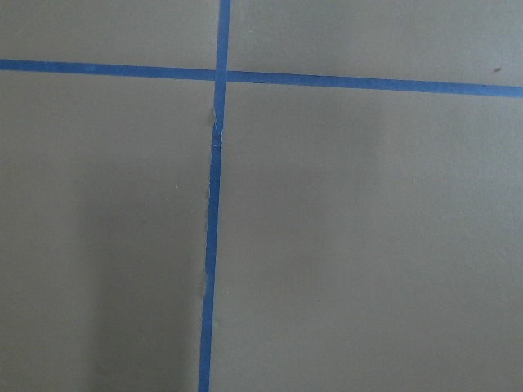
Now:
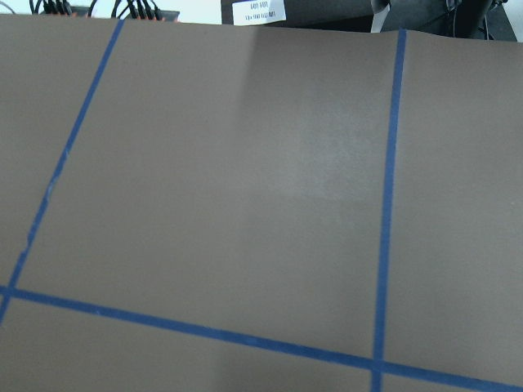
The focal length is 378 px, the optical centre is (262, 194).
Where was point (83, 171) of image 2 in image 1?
out of view
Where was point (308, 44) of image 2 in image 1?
out of view
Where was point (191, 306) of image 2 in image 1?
[17, 42]
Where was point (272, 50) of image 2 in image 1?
out of view
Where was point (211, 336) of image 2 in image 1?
[45, 70]
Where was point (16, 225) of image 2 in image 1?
out of view
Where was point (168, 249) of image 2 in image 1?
out of view
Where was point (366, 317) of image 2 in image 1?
[209, 30]
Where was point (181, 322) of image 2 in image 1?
[9, 60]
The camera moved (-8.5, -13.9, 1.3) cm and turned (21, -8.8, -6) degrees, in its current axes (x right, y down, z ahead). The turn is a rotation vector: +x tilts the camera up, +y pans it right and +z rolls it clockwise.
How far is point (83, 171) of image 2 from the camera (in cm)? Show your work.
In image 1: out of view, so can't triangulate
Estimated depth ~ 47.4 cm
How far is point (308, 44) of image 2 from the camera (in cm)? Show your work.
In image 1: out of view, so can't triangulate
Estimated depth ~ 51.0 cm
